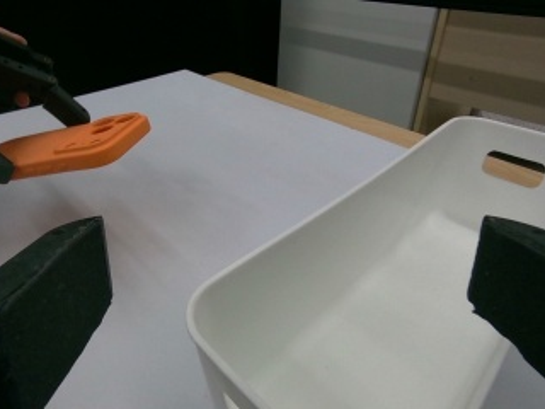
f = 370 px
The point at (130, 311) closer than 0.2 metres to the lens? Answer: No.
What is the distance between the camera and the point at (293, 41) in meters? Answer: Relative to the camera, the point at (293, 41) sits at a depth of 1.688 metres.
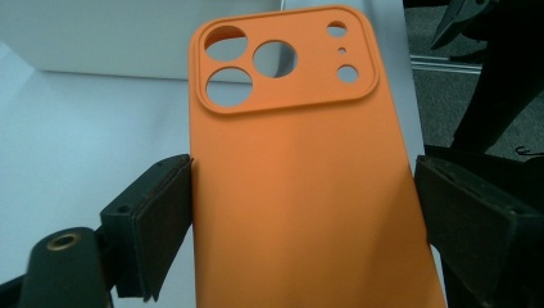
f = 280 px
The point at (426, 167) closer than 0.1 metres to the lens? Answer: Yes.
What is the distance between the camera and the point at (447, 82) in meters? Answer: Relative to the camera, the point at (447, 82) sits at a depth of 1.043 metres.
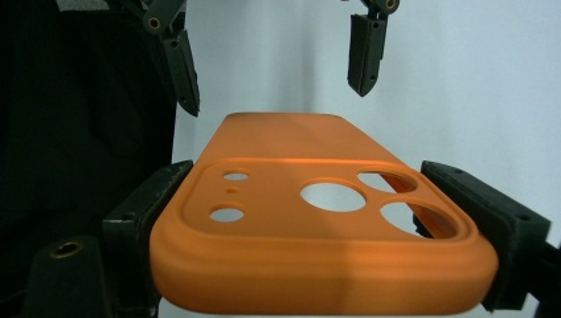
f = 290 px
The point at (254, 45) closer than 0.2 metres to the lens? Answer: No.
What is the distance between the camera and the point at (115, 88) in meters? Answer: Relative to the camera, the point at (115, 88) sits at a depth of 0.294 metres.
